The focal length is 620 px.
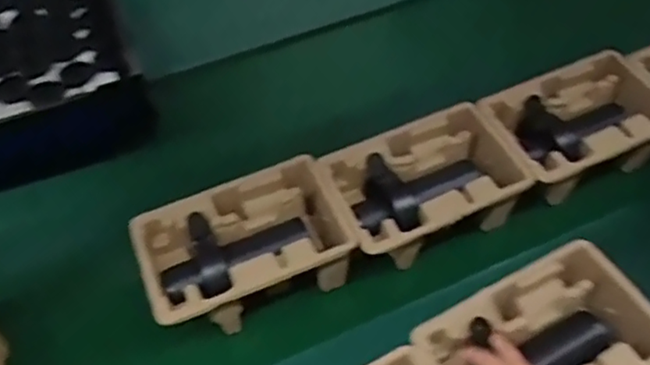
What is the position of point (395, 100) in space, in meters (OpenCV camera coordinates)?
(0.161, -0.187, 1.428)

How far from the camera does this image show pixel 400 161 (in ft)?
2.49

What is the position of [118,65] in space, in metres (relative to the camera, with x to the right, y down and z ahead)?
(-0.301, -0.171, 0.919)

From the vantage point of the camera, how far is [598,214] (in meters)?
0.81

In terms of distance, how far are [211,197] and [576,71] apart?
1.633 feet

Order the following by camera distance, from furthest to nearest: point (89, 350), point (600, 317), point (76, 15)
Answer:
point (76, 15) > point (89, 350) > point (600, 317)

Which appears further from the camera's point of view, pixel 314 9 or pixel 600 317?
pixel 314 9

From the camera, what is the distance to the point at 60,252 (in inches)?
34.75

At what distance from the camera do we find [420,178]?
0.78 meters

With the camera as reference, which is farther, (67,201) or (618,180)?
(67,201)

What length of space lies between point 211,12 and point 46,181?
0.45 meters

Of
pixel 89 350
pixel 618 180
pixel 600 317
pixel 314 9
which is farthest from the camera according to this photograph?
pixel 314 9

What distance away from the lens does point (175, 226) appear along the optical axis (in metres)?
0.71

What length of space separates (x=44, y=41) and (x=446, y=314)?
2.418 feet

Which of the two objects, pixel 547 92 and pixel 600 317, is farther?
pixel 547 92

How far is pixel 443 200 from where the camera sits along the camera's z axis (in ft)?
2.35

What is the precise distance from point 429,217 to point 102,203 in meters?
0.47

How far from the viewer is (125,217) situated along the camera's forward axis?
2.934 feet

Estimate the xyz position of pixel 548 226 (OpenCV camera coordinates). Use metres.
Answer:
(0.302, 0.060, 0.837)

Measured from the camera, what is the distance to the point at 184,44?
1181mm

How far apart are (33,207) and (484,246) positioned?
62.4 cm

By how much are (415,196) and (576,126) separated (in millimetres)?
237

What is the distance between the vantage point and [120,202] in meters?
0.89
